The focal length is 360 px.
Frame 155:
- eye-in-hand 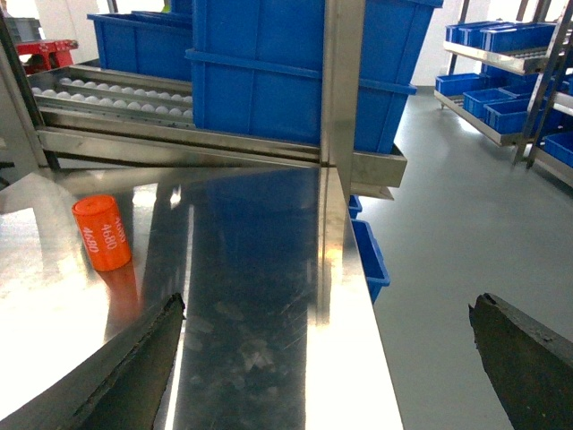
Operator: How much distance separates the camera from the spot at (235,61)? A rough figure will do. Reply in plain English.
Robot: In camera coordinates, the spot at (235,61) has a depth of 728 mm.
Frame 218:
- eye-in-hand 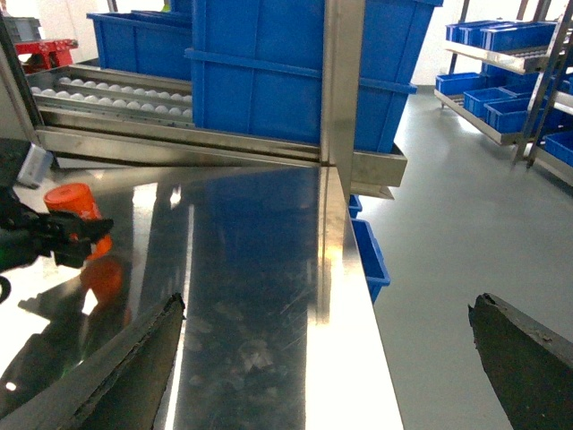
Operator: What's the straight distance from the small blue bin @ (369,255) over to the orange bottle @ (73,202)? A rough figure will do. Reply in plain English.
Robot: The direct distance between the small blue bin @ (369,255) and the orange bottle @ (73,202) works out to 983 mm.
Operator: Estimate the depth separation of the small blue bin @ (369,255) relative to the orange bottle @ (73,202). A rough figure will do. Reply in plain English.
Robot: Along the optical axis, the small blue bin @ (369,255) is offset behind the orange bottle @ (73,202) by 829 mm.
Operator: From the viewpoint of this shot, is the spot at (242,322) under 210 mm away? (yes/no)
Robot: No
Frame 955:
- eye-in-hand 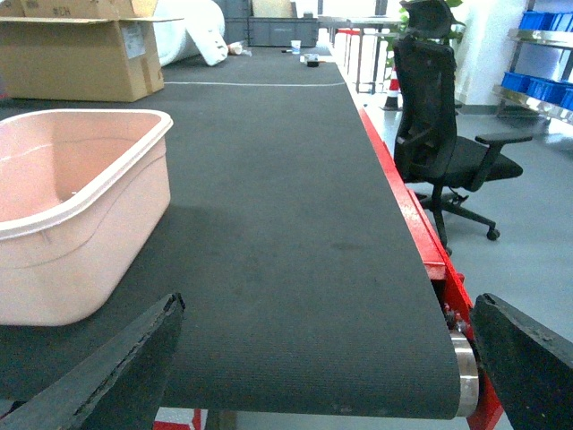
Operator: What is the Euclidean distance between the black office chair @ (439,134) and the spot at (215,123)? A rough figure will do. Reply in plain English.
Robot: The estimated distance from the spot at (215,123) to the black office chair @ (439,134) is 1064 mm.
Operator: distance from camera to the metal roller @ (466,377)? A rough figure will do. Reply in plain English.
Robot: Judging by eye, the metal roller @ (466,377) is 352 mm from the camera.
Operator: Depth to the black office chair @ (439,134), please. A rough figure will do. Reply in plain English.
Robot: The distance between the lens and the black office chair @ (439,134) is 1601 mm.
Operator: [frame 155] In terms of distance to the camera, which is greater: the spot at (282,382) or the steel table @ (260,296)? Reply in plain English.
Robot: Between the spot at (282,382) and the steel table @ (260,296), the object deeper in the scene is the steel table @ (260,296).
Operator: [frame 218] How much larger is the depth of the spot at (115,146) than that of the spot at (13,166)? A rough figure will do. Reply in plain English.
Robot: The depth of the spot at (115,146) minus the depth of the spot at (13,166) comes out to 369 mm.
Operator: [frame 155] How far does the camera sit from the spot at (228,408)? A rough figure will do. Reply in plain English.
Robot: Seen from the camera, the spot at (228,408) lies at a depth of 294 mm.
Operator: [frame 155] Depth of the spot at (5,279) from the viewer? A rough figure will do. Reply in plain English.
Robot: The spot at (5,279) appears at a camera distance of 429 mm.
